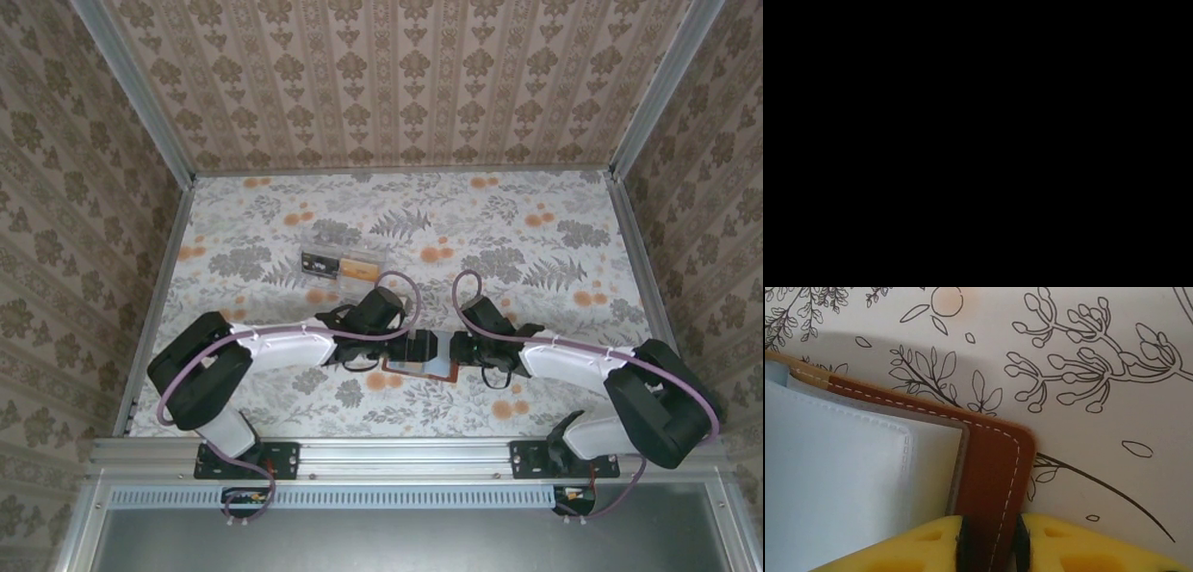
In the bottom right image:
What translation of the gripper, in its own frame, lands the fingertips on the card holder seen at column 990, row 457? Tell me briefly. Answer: Looks like 0.1 centimetres to the left, 1.8 centimetres up and 0.6 centimetres forward.
